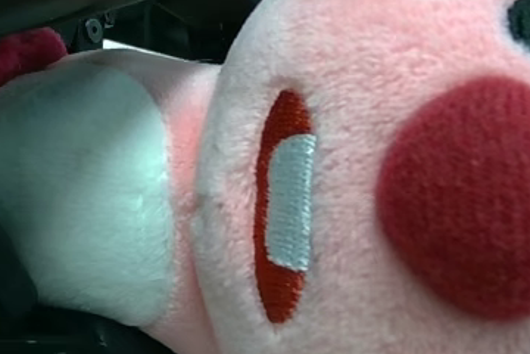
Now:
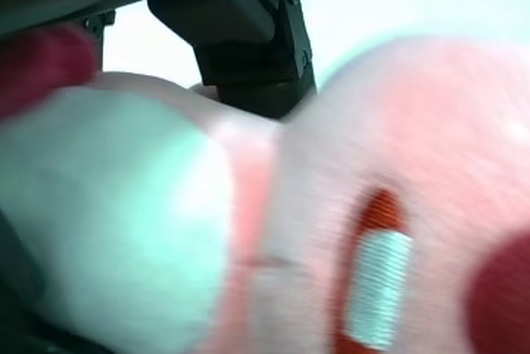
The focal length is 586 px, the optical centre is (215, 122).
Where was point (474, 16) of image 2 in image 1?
hidden
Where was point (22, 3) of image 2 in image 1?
on the gripper
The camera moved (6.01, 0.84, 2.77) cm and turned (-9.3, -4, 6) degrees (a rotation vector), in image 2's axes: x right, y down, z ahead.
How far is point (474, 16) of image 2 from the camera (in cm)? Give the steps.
Match in image 1: hidden, so can't triangulate
Depth by eye ≈ 44.4 cm
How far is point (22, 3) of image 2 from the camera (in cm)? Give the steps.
Match in image 1: it moves with the camera, so can't triangulate
Depth by eye ≈ 6.7 cm
